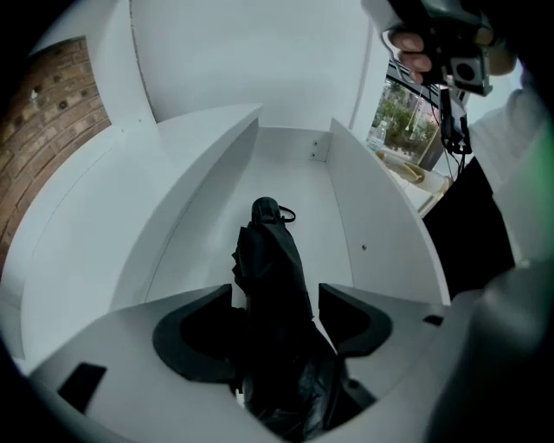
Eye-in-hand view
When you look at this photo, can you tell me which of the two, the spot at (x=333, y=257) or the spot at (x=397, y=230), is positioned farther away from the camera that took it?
The spot at (x=333, y=257)
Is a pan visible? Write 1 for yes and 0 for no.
0
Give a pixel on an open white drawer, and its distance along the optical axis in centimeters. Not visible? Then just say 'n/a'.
(x=204, y=208), 22.9 centimetres
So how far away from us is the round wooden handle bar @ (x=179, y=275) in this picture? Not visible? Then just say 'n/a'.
n/a
